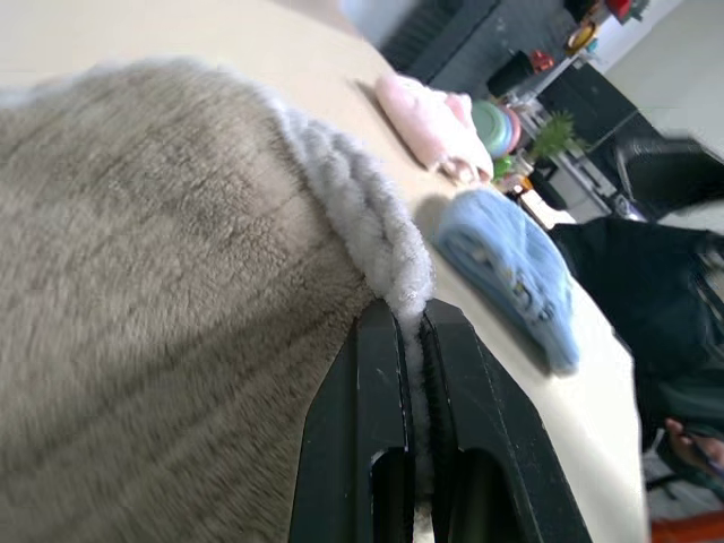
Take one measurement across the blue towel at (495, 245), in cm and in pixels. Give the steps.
True size ~ 14.2 cm
Edge pixels: (452, 201), (570, 324)
Size in the image = sqrt((570 - 452)**2 + (324 - 201)**2) = 170 px
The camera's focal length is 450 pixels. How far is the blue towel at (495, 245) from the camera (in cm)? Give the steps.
Distance from the camera = focal length * true size / size in the image = 450 * 14.2 / 170 = 37.6 cm
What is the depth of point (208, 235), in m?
0.094
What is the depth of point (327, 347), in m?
0.096
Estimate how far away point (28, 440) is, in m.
0.078
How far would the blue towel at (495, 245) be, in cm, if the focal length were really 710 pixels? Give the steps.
Distance from the camera = focal length * true size / size in the image = 710 * 14.2 / 170 = 59.3 cm
